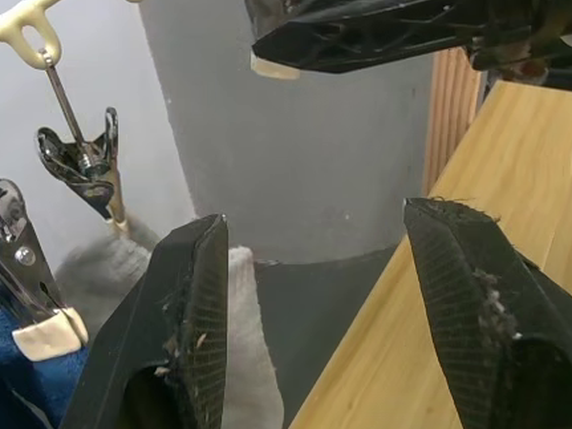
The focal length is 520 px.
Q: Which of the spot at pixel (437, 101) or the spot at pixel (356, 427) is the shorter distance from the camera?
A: the spot at pixel (356, 427)
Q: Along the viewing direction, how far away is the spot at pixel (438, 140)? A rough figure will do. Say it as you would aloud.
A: fifty-six centimetres
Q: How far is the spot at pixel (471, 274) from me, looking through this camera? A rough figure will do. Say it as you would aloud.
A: seven centimetres
